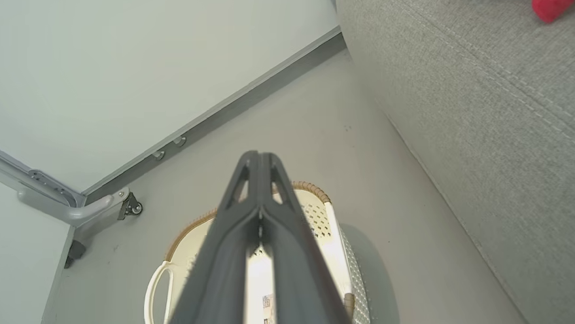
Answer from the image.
### Nearer to camera: the spot at [439, 128], or the seat near [517, 96]?
The seat near [517, 96].

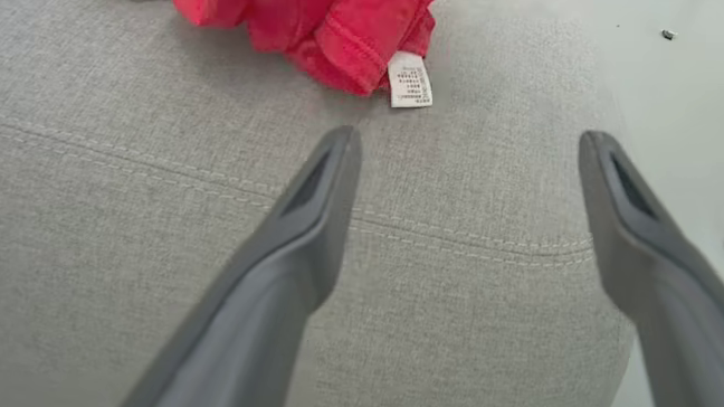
### Nearer to camera: the spot at [413, 9], or the spot at [642, 7]?
The spot at [413, 9].

